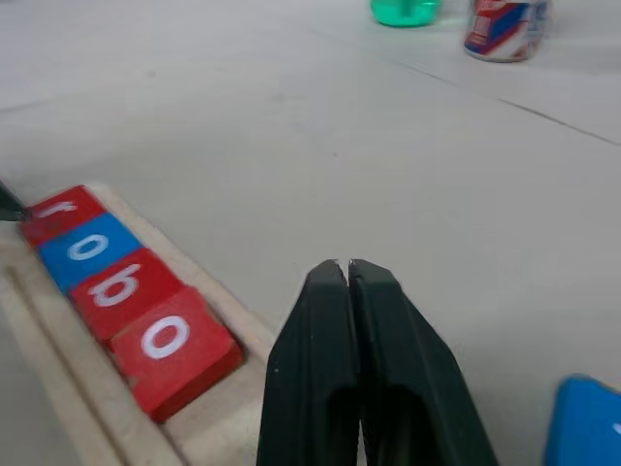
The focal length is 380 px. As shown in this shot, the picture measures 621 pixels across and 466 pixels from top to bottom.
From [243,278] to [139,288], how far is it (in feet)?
0.116

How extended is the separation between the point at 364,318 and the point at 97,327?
90mm

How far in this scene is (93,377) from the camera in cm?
11.4

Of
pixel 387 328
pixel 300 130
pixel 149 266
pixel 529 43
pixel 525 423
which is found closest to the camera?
pixel 387 328

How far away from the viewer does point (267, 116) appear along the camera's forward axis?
228 millimetres

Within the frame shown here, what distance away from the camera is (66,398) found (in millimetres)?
110

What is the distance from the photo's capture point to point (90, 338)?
123mm

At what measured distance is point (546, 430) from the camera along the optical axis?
96mm

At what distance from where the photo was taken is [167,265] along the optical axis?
146 millimetres

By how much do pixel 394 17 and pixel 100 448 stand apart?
1.246ft

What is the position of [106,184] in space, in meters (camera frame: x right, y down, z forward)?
(-0.100, -0.024, 0.190)

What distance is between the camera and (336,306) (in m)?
0.071

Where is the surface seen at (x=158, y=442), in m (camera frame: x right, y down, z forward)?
(-0.038, 0.055, 0.099)

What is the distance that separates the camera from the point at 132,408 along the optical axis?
106mm

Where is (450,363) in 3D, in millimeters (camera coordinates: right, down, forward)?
(24, 22, 64)

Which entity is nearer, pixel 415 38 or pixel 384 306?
pixel 384 306

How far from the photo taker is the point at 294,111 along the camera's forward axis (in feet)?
0.755

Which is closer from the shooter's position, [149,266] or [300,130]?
[149,266]

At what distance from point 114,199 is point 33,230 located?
0.037 metres

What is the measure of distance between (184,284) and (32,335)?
0.178 feet

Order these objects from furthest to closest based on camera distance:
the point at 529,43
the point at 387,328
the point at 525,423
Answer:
the point at 529,43 > the point at 525,423 > the point at 387,328

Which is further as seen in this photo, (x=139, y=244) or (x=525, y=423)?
(x=139, y=244)

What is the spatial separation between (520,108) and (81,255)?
235mm
